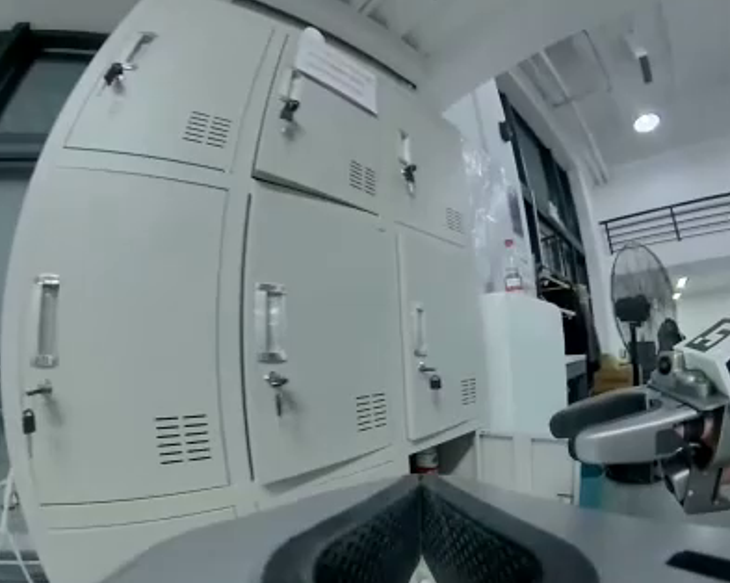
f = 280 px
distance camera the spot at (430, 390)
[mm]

536mm

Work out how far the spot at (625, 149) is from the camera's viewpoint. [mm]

4011mm

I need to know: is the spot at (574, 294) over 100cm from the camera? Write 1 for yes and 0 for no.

1

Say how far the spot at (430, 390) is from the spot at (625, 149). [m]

6.814m

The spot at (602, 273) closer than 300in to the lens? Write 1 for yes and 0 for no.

1

